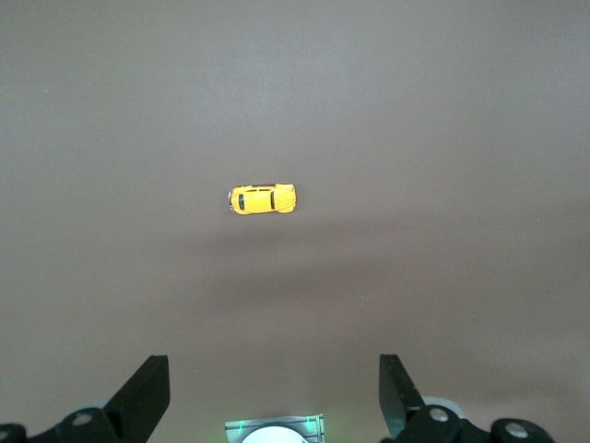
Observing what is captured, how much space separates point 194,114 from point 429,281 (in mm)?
494

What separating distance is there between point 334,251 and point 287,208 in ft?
0.39

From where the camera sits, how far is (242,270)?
63.0 centimetres

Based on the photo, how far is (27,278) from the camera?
618 millimetres

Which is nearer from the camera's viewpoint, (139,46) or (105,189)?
(139,46)

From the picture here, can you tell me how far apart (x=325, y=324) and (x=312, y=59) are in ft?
1.49

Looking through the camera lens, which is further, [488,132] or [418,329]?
[418,329]

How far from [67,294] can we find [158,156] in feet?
0.99

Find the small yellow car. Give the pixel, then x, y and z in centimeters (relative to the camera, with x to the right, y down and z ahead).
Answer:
(263, 199), at (-5.5, -4.1, 57.0)

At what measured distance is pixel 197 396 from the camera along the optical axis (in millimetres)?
689

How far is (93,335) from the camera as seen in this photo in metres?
0.65

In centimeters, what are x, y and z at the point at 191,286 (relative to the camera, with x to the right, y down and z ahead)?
(-18.9, 10.8, 63.3)

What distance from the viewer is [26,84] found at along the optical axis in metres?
0.54

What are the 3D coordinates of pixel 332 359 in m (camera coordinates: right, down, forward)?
(0.066, 0.255, 0.679)

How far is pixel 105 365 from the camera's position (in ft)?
2.18

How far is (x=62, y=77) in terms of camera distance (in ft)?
1.78

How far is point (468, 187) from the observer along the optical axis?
60.7cm

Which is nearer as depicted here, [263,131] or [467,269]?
[263,131]
